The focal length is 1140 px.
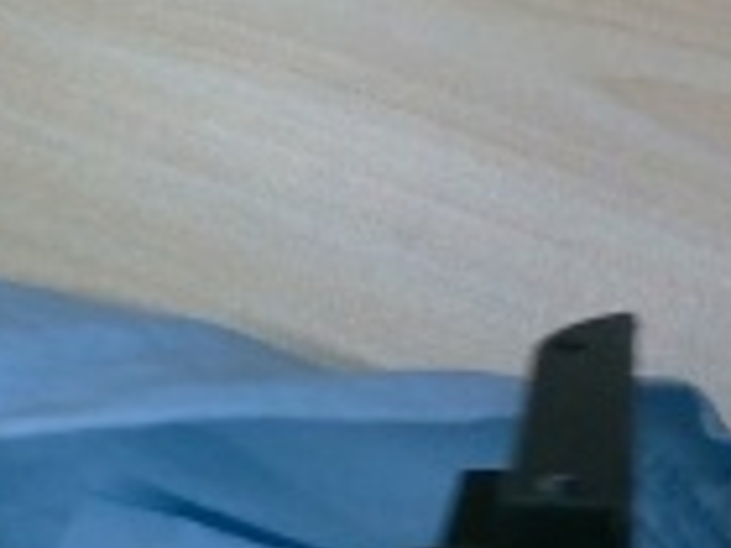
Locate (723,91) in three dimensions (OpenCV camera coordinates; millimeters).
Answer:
(48, -25, 149)

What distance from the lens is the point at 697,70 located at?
0.15m

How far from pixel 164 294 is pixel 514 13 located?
0.201 feet

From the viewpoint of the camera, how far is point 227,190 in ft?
0.52

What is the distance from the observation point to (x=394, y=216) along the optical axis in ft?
0.50

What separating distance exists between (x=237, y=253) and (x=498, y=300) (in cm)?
3.5

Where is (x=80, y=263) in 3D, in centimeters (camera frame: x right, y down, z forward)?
(-3.5, -0.1, 15.8)

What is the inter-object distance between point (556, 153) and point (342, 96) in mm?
31

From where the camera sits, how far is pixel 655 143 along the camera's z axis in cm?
14.8

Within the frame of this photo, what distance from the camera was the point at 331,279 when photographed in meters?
0.15

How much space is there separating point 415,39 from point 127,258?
0.160 ft

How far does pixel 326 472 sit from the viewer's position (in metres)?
0.11

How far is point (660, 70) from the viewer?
153 millimetres

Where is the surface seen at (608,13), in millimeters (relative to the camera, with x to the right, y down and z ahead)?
(34, -37, 159)

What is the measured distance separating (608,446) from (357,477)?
3.8cm

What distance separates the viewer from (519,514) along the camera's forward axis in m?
0.07

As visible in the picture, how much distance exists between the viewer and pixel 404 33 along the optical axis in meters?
0.16
